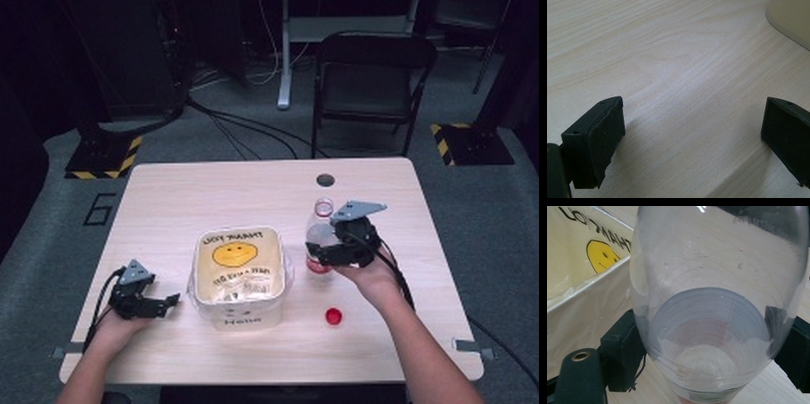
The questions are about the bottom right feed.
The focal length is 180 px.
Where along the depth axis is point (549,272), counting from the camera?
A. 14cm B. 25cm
B
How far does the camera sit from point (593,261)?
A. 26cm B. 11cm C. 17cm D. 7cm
A
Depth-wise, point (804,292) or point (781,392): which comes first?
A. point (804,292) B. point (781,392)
B
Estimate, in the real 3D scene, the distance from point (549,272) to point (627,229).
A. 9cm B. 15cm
B
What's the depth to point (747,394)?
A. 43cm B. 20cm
B
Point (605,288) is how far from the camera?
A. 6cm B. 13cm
B
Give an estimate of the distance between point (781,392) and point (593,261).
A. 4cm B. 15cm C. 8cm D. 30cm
D
